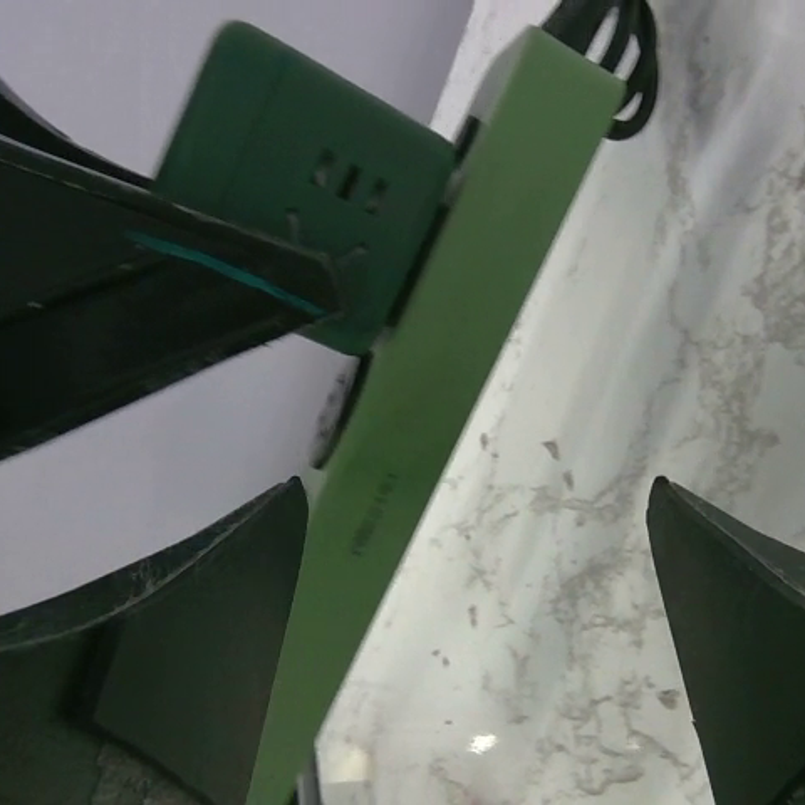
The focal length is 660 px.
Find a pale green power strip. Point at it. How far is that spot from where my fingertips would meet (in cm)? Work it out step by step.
Where the fingertips would meet: pixel (476, 495), depth ≈ 14.9 cm
Pale green power strip: pixel (545, 104), depth ≈ 15.5 cm
Forward = object depth - fingertip depth = 15.5 - 14.9 = 0.6 cm
Right of the fingertips ≈ 1.6 cm
Down from the fingertips ≈ -9.2 cm
Distance = √(forward² + right² + down²) = √(0.6² + 1.6² + (-9.2)²) = 9.4 cm
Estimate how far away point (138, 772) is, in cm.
7.7
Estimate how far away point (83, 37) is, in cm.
47.8
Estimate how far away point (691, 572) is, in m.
0.118
